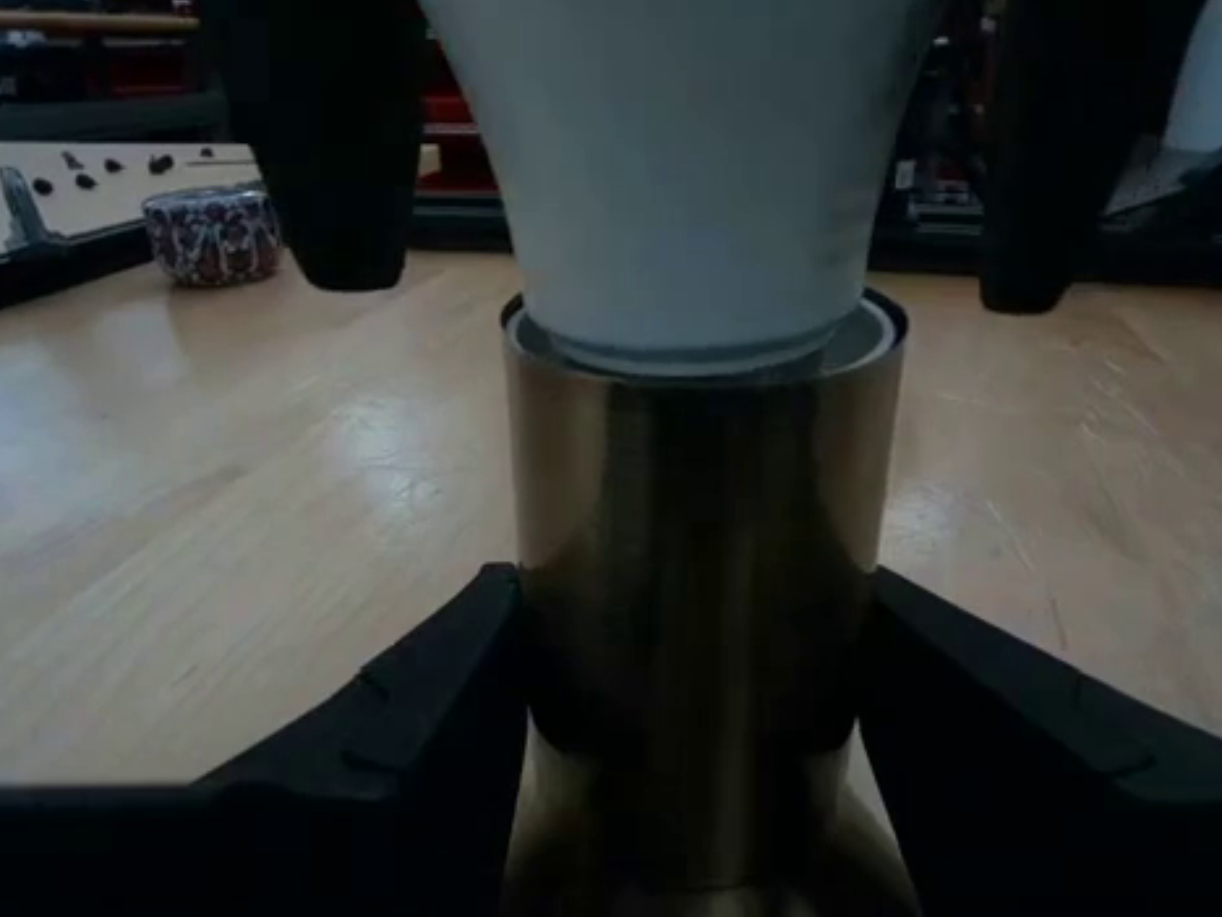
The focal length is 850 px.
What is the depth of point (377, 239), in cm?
8.1
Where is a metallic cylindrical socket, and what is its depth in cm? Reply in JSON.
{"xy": [698, 482], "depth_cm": 7.4}
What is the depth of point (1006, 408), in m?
0.25
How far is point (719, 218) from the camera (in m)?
0.07
